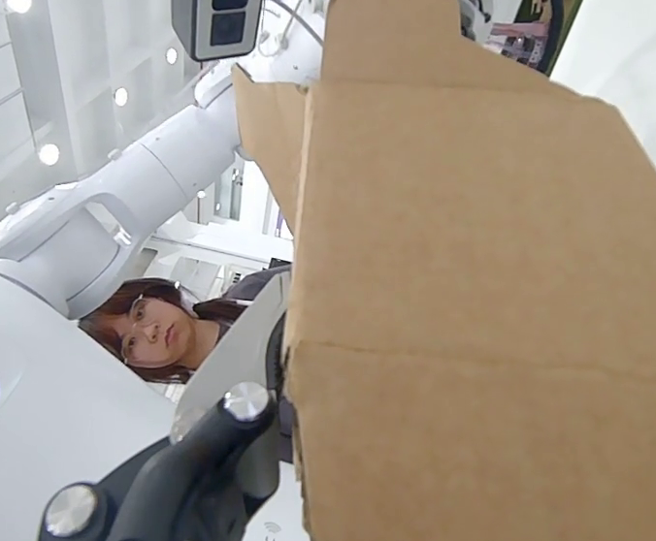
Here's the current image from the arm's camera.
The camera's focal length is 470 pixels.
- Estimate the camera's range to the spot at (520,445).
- Approx. 0.065 m
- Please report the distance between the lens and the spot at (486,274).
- Approx. 0.079 m
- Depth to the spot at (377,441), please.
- Approx. 0.063 m
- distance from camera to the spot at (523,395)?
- Approx. 0.068 m
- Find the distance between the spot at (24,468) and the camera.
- Approx. 0.285 m
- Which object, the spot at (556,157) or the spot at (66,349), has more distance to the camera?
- The spot at (66,349)
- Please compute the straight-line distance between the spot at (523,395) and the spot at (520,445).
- Approx. 0.007 m
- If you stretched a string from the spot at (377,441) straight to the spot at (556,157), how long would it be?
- Approx. 0.074 m
